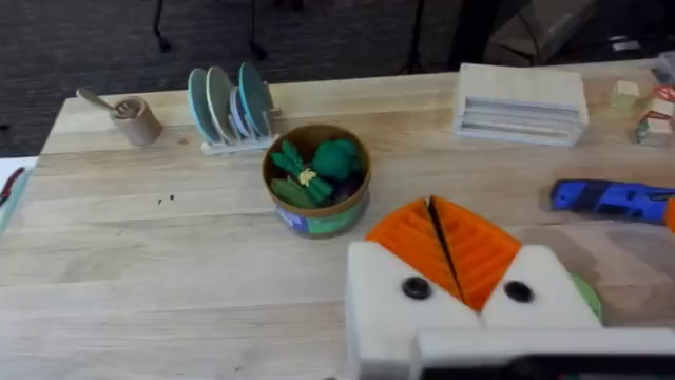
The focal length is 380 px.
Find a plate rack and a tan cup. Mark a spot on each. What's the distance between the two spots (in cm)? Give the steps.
Plate rack: pixel (227, 106), depth ≈ 58.7 cm
Tan cup: pixel (135, 118), depth ≈ 60.8 cm
Difference in the image plane ≈ 15.2 cm
Depth difference = 60.8 − 58.7 = 2.1 cm
Distance = √(difference in the image plane² + depth difference²) = √(15.2² + 2.1²) = 15.3 cm
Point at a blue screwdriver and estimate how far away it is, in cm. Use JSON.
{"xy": [611, 197], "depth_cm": 50.9}
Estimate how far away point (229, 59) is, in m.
2.105
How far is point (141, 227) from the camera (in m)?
0.569
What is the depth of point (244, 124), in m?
0.589
